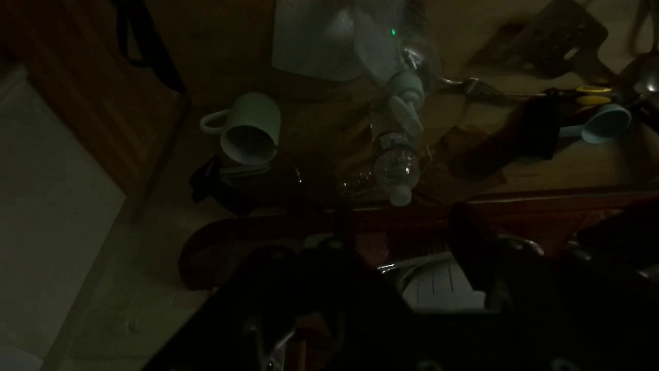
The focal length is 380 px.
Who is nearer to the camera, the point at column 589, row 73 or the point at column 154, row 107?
The point at column 589, row 73

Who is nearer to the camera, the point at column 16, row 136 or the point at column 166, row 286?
The point at column 166, row 286

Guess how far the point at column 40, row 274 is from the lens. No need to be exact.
1.5 m

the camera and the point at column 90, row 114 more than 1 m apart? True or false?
True

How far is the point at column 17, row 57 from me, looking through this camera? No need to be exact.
1.5 m

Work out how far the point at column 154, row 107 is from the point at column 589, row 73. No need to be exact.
1.6 m

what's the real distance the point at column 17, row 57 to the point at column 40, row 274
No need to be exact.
0.8 m

